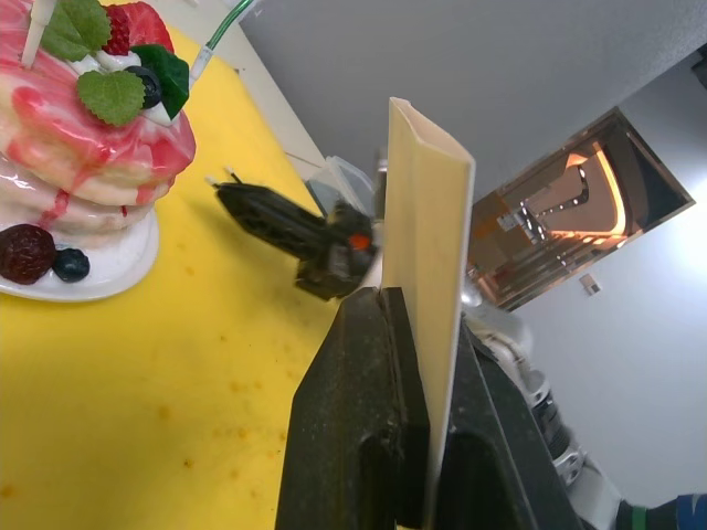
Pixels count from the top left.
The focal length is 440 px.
**Along the viewing direction, how far away is the surface at (167, 72)? Answer in cm.**
16.3

**How far from the camera would you say the surface at (95, 71) is? Answer in cm.**
14.3

**how far away is the surface at (475, 346) from the camera in this shot
Answer in cm.**
6.9

**camera distance: the surface at (367, 221) less than the surface at (46, 209)? (Y/N)**
N.

